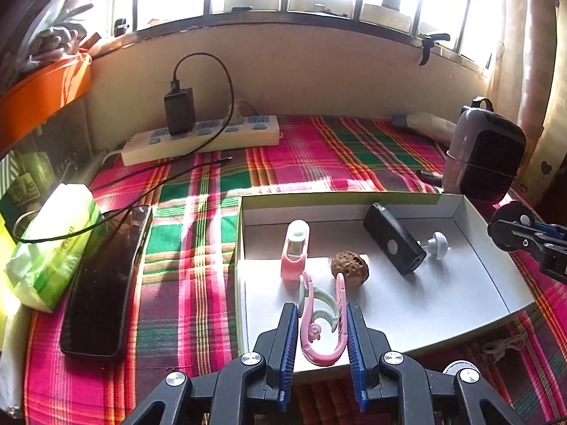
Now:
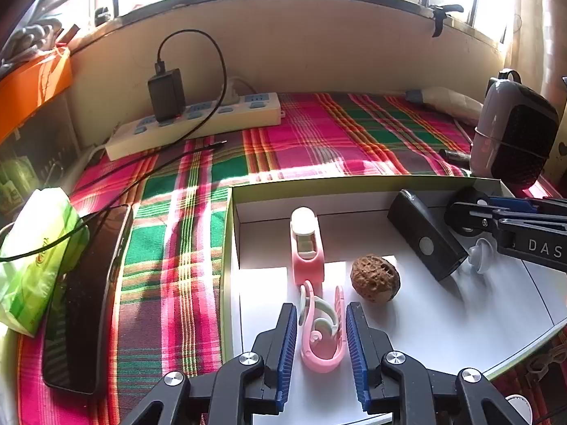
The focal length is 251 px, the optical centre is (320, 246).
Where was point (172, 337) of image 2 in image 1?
[188, 310]
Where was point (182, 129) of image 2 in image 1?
[193, 143]
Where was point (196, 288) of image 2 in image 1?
[209, 273]
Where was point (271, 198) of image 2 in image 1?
[271, 207]
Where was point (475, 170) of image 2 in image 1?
[446, 188]
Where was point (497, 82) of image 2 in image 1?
[468, 110]
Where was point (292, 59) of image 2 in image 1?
[291, 85]
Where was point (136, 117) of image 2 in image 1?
[149, 127]
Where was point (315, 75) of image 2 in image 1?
[311, 100]
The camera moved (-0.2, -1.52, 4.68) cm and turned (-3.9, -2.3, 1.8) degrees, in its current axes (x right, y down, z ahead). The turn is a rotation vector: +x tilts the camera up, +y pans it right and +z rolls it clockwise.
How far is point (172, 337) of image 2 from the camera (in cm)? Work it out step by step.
Same point in image 1: (188, 310)
Lens distortion: too large to triangulate
Depth by eye ≈ 12.3 cm
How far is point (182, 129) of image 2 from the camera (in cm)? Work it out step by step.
Same point in image 1: (193, 143)
Lens distortion: too large to triangulate
Depth by eye ≈ 25.7 cm
